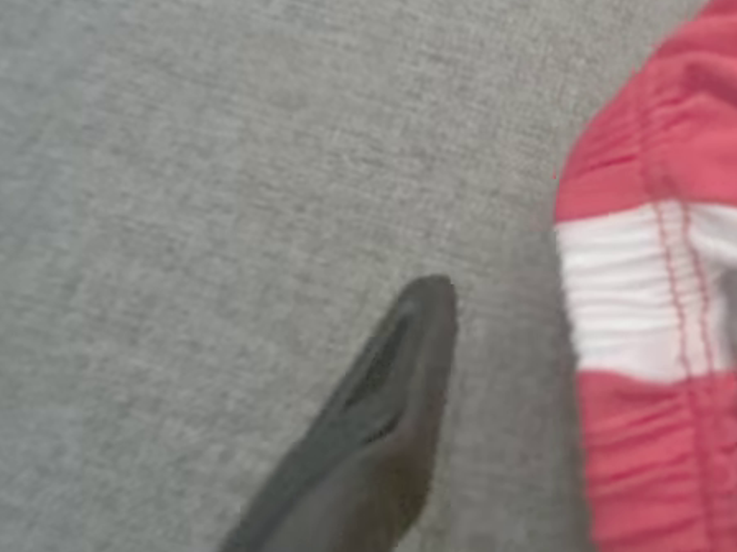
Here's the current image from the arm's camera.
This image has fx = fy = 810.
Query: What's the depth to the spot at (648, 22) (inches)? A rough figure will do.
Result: about 5 in
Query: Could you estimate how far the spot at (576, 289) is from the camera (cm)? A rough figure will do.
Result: about 9 cm
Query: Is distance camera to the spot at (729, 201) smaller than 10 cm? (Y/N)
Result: Y
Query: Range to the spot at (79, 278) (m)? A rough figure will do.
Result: about 0.12 m
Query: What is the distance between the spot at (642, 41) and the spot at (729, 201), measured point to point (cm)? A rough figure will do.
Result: about 6 cm
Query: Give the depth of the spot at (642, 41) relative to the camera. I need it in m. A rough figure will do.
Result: about 0.13 m
